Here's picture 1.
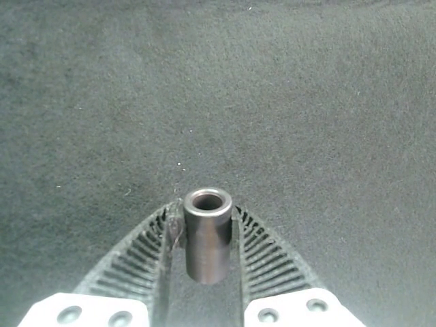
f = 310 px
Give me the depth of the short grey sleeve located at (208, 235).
11.9 cm
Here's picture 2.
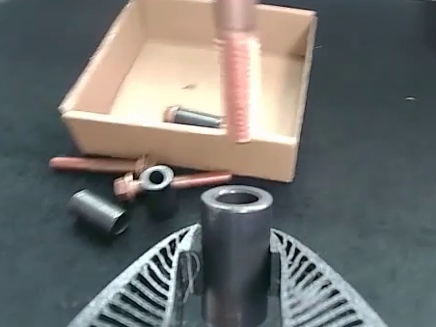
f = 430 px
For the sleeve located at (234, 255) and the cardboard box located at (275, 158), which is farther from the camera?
the cardboard box
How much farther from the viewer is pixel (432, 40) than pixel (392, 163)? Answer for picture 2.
9.4 cm
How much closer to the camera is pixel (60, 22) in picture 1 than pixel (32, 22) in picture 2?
27.4 cm
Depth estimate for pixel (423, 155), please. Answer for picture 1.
22.8 cm
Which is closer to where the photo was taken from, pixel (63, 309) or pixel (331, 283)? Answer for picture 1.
pixel (63, 309)
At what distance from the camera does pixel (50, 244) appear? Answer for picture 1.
13.7 cm
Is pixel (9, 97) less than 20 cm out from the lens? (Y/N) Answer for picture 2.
N
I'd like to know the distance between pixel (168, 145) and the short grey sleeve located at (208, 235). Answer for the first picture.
6.4 cm
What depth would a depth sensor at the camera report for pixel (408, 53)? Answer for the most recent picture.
39.2 cm
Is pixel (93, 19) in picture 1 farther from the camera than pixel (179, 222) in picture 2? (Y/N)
N
